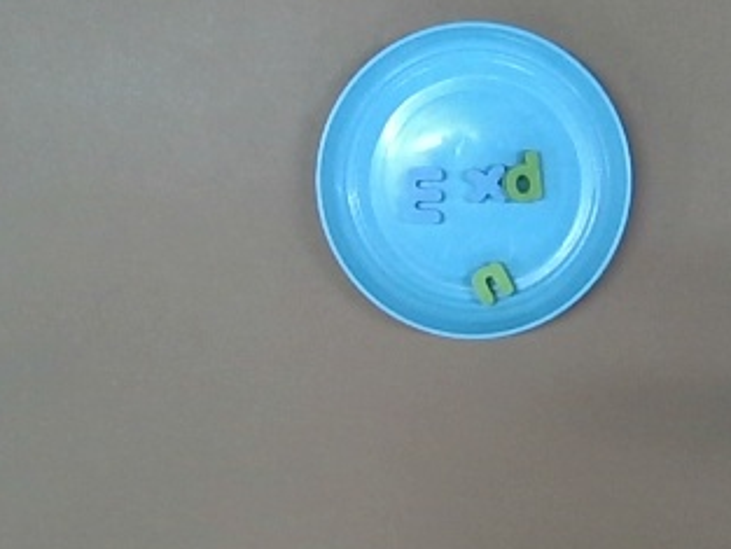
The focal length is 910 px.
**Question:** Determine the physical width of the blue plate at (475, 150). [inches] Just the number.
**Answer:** 7.8

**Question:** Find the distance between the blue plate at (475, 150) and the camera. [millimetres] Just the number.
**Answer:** 585

